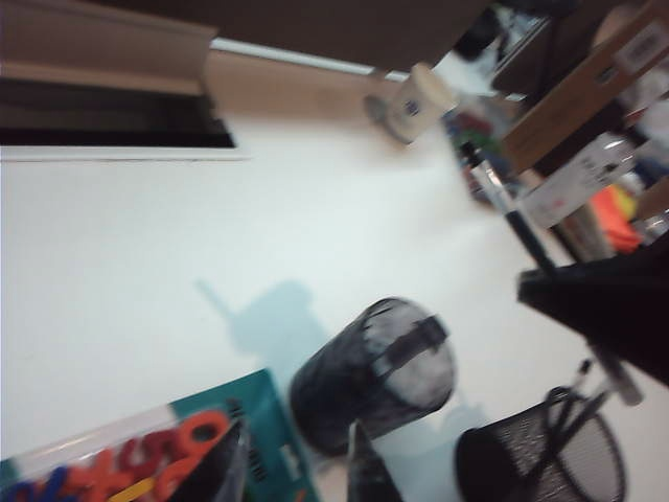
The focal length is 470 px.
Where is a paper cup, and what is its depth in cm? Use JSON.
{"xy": [423, 98], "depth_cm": 58.7}
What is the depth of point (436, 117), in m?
0.612
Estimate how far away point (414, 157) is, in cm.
66.1
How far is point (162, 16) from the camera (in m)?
0.441
